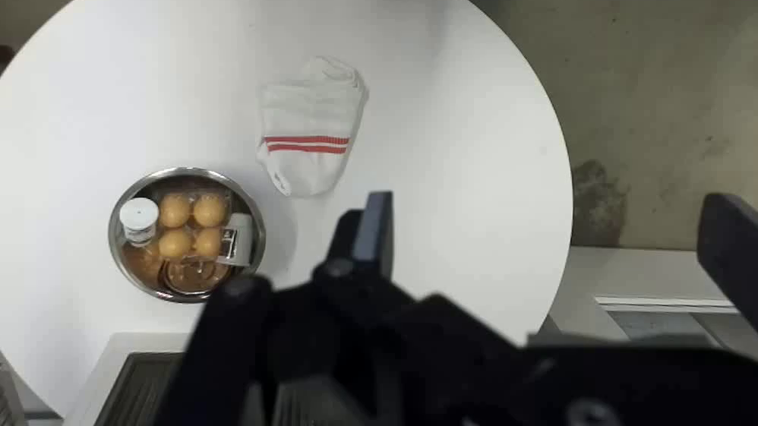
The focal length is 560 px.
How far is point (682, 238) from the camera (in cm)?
187.3
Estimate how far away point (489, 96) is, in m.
0.836
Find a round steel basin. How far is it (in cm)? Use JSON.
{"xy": [187, 180], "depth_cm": 77.7}
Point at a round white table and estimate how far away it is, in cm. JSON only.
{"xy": [453, 146], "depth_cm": 84.8}
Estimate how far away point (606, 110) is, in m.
1.698
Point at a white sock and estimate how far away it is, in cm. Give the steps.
Location: (304, 107)
Edges: (285, 195), (324, 58)
Span in the image = √((324 - 285)² + (195 - 58)²) = 142 px
Physical span ≈ 20.3 cm
Distance from the camera = focal length × physical span / span in the image = 560 × 20.3 / 142 = 80.1 cm
